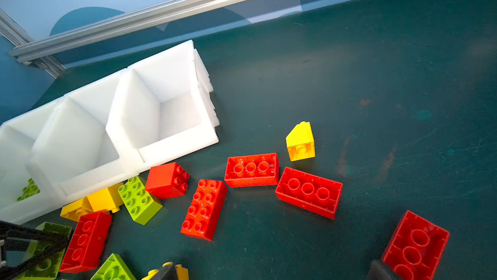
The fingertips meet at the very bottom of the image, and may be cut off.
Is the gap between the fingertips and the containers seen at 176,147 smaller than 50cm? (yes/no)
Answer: yes
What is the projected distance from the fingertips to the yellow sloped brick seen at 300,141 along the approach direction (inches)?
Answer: 6.2in from the fingertips.
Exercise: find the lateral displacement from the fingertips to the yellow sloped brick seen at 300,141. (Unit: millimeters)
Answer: 44mm right, approximately.
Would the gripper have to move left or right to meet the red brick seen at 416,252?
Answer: Going by the photo, right.
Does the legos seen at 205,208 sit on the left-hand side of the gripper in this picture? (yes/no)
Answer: yes
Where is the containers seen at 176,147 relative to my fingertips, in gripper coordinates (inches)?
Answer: Go 4.7in left, 0.9in down and 7.7in forward.
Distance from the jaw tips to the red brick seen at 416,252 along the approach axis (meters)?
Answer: 0.052m.
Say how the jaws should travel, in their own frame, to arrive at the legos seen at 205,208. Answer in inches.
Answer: Shift 2.6in left, 2.4in down and 4.8in forward.
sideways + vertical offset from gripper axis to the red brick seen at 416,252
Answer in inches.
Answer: You'd move 4.9in right and 1.9in down.
